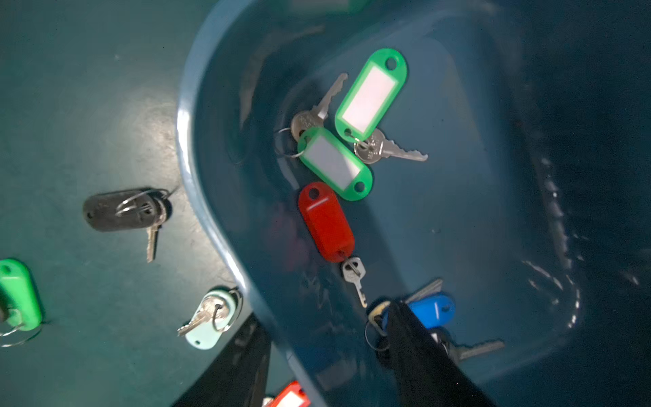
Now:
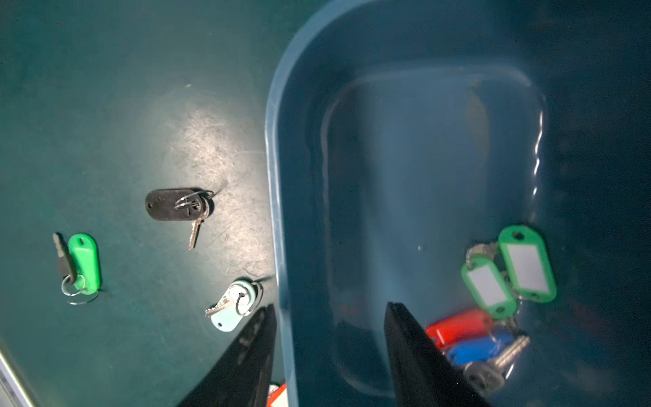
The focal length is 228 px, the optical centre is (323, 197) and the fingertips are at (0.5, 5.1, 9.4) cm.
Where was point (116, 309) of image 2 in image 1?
[67, 342]
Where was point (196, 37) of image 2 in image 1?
out of view
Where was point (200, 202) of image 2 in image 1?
[153, 205]
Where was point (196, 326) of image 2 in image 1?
[169, 348]
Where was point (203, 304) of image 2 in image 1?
[175, 322]
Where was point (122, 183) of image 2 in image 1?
[49, 192]
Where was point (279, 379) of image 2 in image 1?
[274, 389]
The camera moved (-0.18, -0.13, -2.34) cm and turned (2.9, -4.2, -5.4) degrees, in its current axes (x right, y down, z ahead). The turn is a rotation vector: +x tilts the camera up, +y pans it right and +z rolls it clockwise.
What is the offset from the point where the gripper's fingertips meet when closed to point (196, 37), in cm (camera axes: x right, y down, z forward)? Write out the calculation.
Match in image 1: out of view, so can't triangulate
Estimated depth ~ 15.2 cm
Right of the camera ~ -8.5 cm
Down from the camera ~ -9.9 cm
From the fingertips = (right, down, depth) - fingertips = (-8.5, -9.9, 15.2) - (0.5, 5.1, 9.4) = (-9.0, -15.0, 5.8) cm
Between the fingers? no
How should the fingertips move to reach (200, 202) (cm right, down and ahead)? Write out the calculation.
Match in image 1: (153, 205)
Lens distortion: small
Corrected for the turn = (153, 205) rotated by (-2.9, 4.2, 5.4) degrees = (177, 201)
Shift in x = 177 - 200 = -23 px
Pixels from centre = 177 - 323 = -146 px
Depth = (focal length * move right - pixels from centre * move ahead) / shift = (228 * (-0.18) - (-146) * (-2.34)) / (-23) = (-41.04 - 341.64) / (-23) = -382.68 / (-23) = 16.6 cm
Right of the camera = (x - centre x) * depth / focal length = (200 - 323) * 16.6 / 228 = -9.0 cm
Down from the camera = (y - centre y) * depth / focal length = (202 - 197) * 16.6 / 228 = 0.4 cm
From the fingertips = (right, down, depth) - fingertips = (-9.0, 0.4, 16.6) - (0.5, 5.1, 9.4) = (-9.5, -4.7, 7.2) cm
Between the fingers? no
